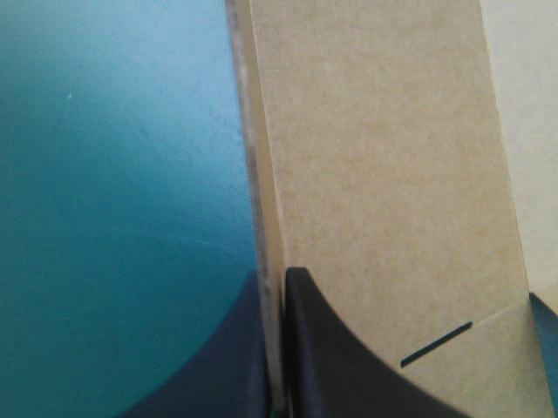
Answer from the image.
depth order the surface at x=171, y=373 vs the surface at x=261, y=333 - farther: the surface at x=171, y=373
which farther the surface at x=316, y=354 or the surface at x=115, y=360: the surface at x=115, y=360
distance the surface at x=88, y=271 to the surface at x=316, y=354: 29.9 centimetres
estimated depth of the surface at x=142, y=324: 32.2 centimetres
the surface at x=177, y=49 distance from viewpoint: 33.3 centimetres
